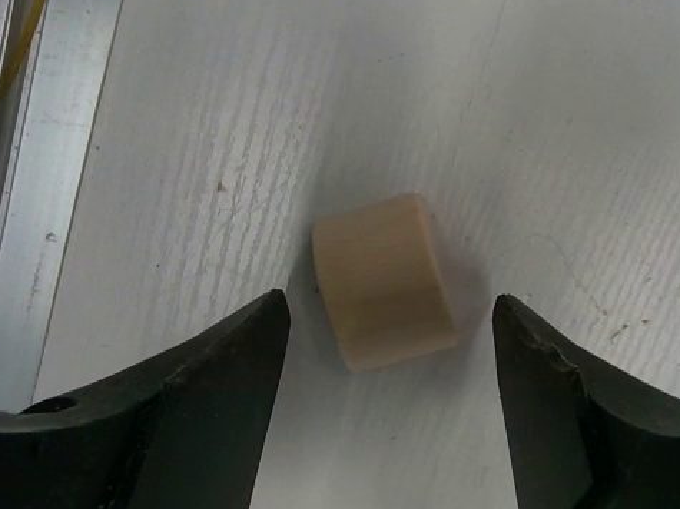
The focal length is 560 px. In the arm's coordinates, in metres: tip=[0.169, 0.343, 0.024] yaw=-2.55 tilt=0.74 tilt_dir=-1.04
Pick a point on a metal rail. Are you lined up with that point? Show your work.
Metal rail: at (33, 107)
Where the gripper would land if it went straight down: (389, 306)
Error right in the image ~ -0.096 m
Error up in the image ~ 0.052 m
Image right, in the arm's axes = (cos(yaw), sin(yaw)) = (cos(-2.55), sin(-2.55)) = (-0.830, -0.558)
Image up, in the arm's axes = (-sin(yaw), cos(yaw)) = (0.558, -0.830)
Move = error right * image right + error up * image up = -0.096 * (-0.830, -0.558) + 0.052 * (0.558, -0.830) = (0.109, 0.010) m
Goal = tip + move = (0.169, 0.343) + (0.109, 0.010) = (0.278, 0.353) m
Length of the move = sqrt(0.109**2 + 0.010**2) = 0.109 m
Lined up (within 0.02 m)? 0.109 >= 0.02, so no
